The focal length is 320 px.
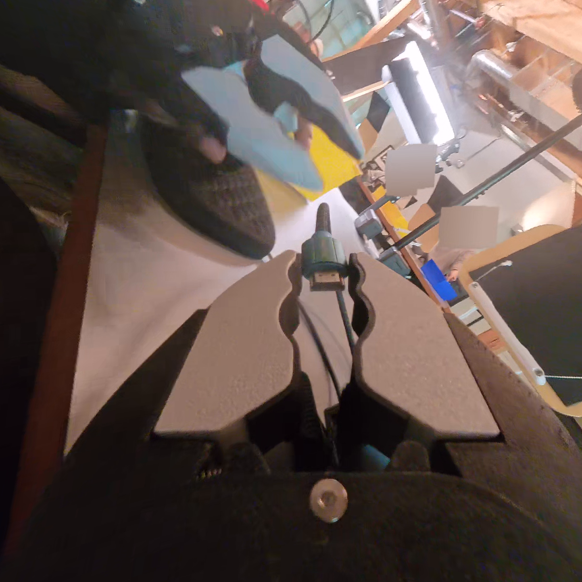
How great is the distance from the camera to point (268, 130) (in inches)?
6.70

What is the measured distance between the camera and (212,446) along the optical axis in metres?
0.07

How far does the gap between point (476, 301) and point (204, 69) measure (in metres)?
0.61

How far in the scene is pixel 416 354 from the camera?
0.08 m

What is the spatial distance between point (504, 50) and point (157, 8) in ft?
21.06

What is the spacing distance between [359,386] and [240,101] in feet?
0.54

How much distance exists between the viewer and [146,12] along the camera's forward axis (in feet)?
0.59

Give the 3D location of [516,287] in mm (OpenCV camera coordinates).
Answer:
(441, -6, 581)

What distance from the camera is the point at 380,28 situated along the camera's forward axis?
4.64 m

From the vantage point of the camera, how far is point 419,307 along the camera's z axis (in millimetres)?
92

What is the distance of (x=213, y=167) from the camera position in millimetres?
282

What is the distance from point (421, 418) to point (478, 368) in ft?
0.07

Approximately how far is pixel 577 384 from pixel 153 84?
0.66 meters

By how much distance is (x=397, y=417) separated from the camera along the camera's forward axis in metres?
0.07

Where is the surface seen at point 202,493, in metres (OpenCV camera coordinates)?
(-0.013, 0.031, 0.054)

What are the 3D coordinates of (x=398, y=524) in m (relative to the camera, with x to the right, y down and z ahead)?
(0.016, 0.034, 0.047)

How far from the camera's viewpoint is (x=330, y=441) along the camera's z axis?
0.638 feet
